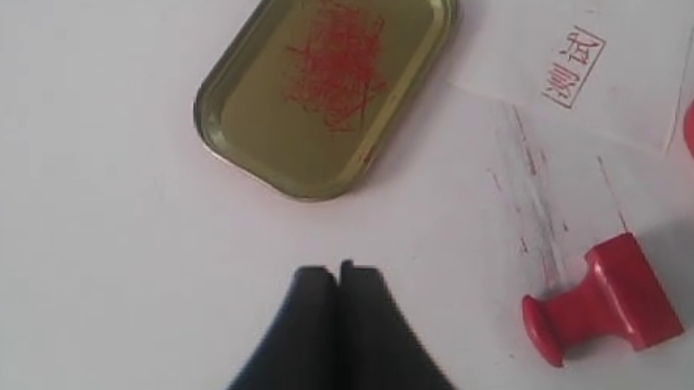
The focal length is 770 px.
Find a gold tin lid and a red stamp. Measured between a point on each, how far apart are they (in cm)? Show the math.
Gold tin lid: pixel (300, 105), depth: about 34.9 cm
Red stamp: pixel (580, 50), depth: about 36.0 cm
Gap across the image: about 13.3 cm
Depth gap = 36.0 - 34.9 = 1.1 cm
Total distance = sqrt(gap across the image^2 + depth gap^2) = sqrt(13.3^2 + 1.1^2) = 13.3 cm
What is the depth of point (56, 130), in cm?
34.5
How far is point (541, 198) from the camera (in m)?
0.33
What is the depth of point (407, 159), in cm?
33.9
